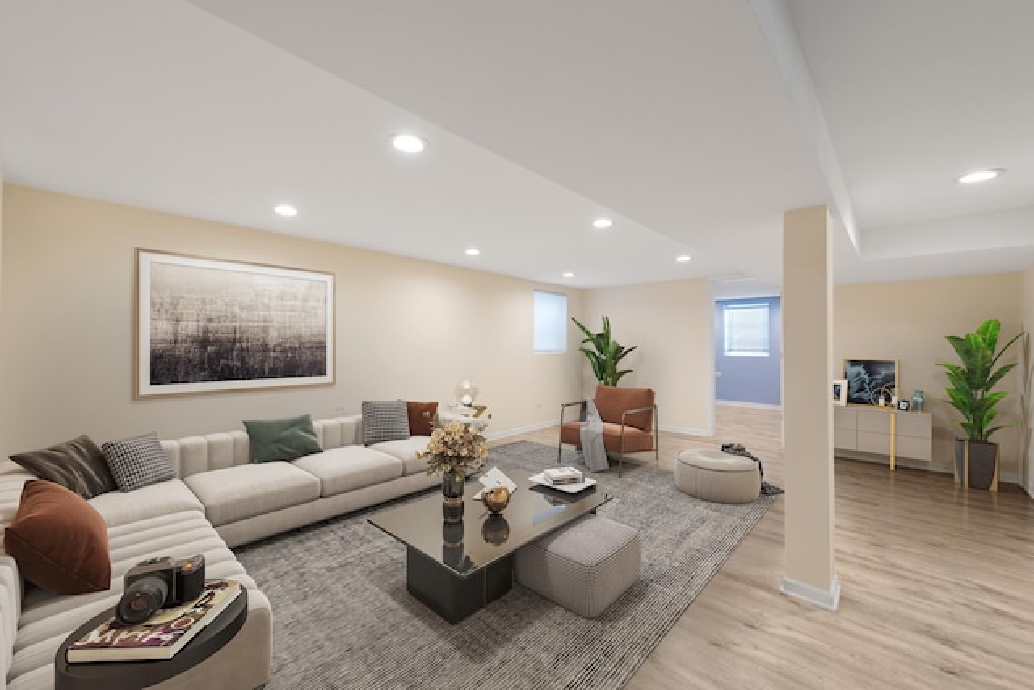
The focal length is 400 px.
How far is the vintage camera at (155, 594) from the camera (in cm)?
126.1
